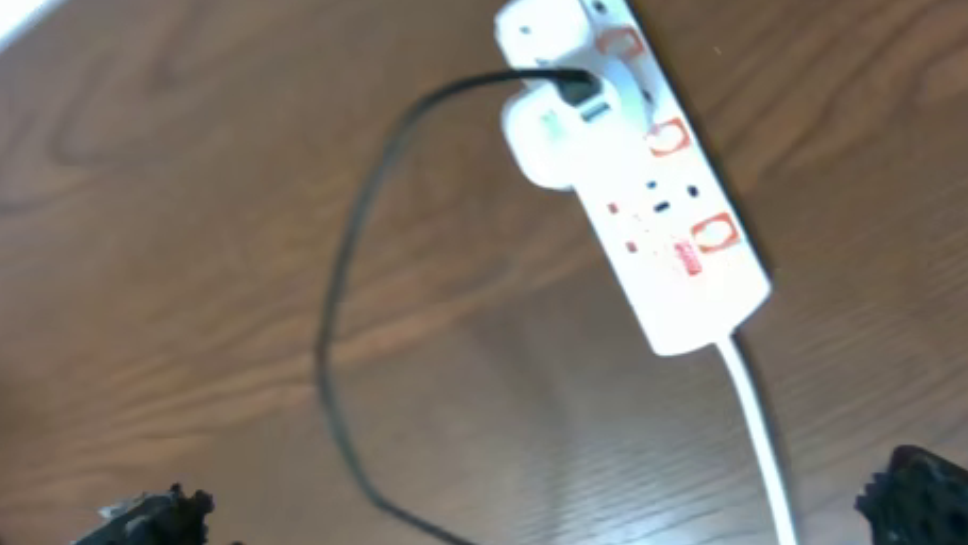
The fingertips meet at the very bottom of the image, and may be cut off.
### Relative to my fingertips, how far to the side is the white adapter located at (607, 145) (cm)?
Probably 4.3 centimetres to the right.

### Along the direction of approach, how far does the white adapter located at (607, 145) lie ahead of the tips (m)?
The white adapter located at (607, 145) is 0.251 metres ahead.

